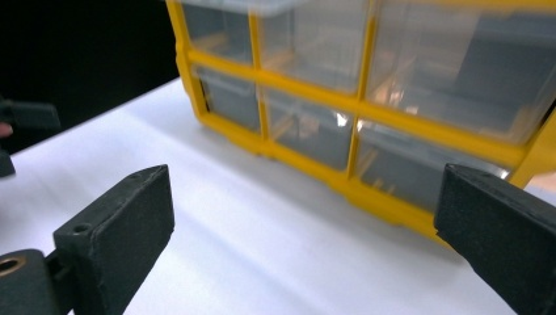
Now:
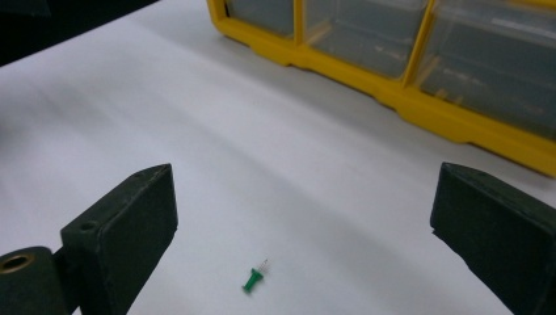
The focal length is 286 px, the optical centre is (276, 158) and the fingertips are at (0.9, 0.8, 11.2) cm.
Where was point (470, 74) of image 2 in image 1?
[397, 172]
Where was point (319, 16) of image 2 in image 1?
[279, 117]
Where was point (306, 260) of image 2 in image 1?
out of view
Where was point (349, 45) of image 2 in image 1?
[304, 142]
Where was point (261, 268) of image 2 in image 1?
out of view
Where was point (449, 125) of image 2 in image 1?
[385, 210]
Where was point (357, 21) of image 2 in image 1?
[308, 126]
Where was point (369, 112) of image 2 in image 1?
[323, 197]
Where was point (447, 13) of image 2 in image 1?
[367, 135]
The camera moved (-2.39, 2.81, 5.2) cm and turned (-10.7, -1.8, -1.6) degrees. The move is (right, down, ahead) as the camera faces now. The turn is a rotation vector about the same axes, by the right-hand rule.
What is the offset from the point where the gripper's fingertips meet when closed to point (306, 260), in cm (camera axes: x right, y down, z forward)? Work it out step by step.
Same point in image 1: out of view, so can't triangulate
Depth ≈ 18.0 cm
Right of the camera = (x − centre x) × depth ÷ focal length = (306 − 276) × 18.0 ÷ 286 = 1.9 cm
Down from the camera = (y − centre y) × depth ÷ focal length = (260 − 158) × 18.0 ÷ 286 = 6.4 cm
Offset = (right, down, depth) − fingertips = (1.9, 6.4, 18.0) − (0.9, 0.8, 11.2) = (1.0, 5.6, 6.8) cm
Between the fingers? no
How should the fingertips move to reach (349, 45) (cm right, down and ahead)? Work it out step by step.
Same point in image 1: (304, 142)
Lens distortion: small
Corrected for the turn = (304, 142) rotated by (10.7, 1.8, 1.6) degrees = (315, 88)
Shift in y = 88 − 45 = 43 px
Pixels from centre = 88 − 158 = -70 px
Depth = (focal length × move down − pixels from centre × move ahead) ÷ shift = (286 × 2.81 − (-70) × 5.2) ÷ 43 = (803.66 − (-364)) ÷ 43 = 1167.66 ÷ 43 = 27.2 cm
Right of the camera = (x − centre x) × depth ÷ focal length = (349 − 276) × 27.2 ÷ 286 = 6.9 cm
Down from the camera = (y − centre y) × depth ÷ focal length = (45 − 158) × 27.2 ÷ 286 = -10.7 cm
Offset = (right, down, depth) − fingertips = (6.9, -10.7, 27.2) − (0.9, 0.8, 11.2) = (6.0, -11.5, 16.0) cm
Between the fingers? no
